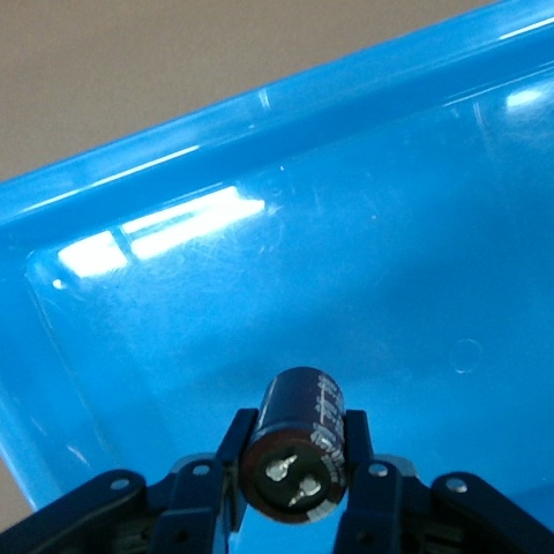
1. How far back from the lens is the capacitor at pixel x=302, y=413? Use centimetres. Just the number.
12.6
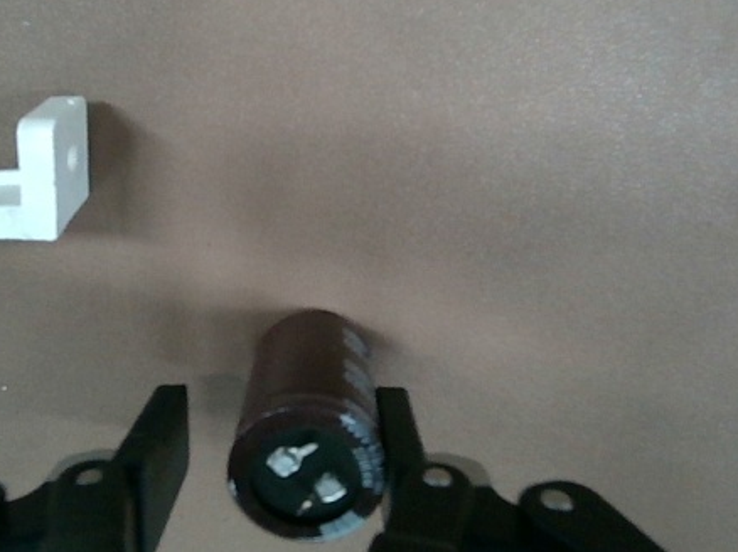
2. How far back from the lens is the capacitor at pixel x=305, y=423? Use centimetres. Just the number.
11.7
